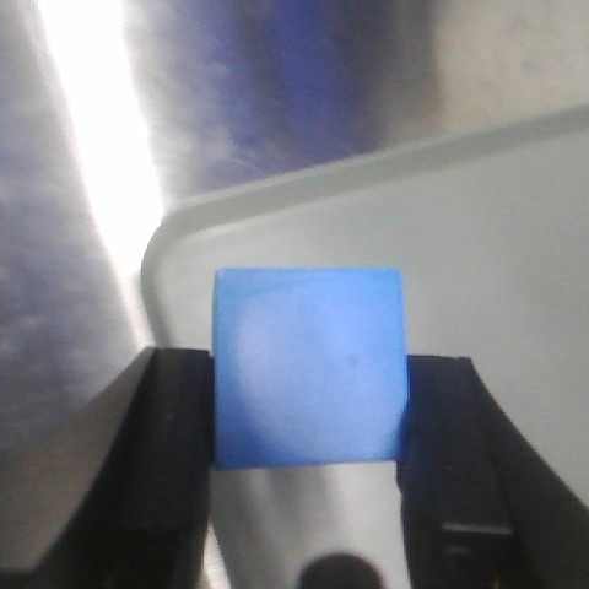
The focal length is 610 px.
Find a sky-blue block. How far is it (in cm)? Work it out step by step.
Location: (311, 368)
Opposite edges: (308, 268), (312, 462)
Size in pixels = sqrt((312 - 308)**2 + (462 - 268)**2) = 194 px
Actual size ~ 3.3 cm
Distance from the camera = focal length * actual size / size in pixels = 610 * 3.3 / 194 = 10.4 cm
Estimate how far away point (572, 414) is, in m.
0.264
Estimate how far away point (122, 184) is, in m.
0.253
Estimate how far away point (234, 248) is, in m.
0.248
